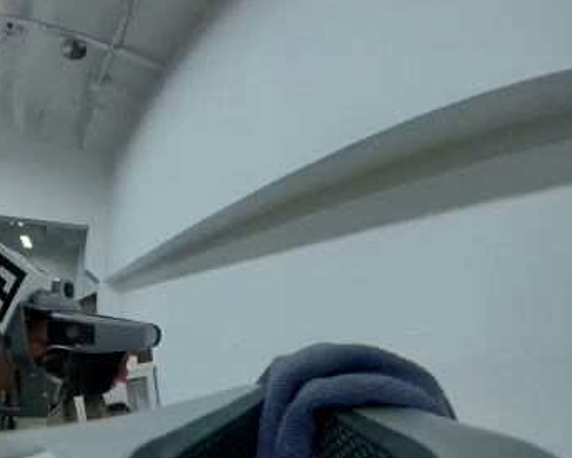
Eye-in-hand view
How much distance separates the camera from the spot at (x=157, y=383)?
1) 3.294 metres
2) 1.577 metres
2
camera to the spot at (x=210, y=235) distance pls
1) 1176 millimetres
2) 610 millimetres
1
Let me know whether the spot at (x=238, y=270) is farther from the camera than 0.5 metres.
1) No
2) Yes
2
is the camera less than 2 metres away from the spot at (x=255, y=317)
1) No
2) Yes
2
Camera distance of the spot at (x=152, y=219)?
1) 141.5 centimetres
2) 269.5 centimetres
1
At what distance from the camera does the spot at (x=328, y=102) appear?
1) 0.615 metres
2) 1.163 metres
1
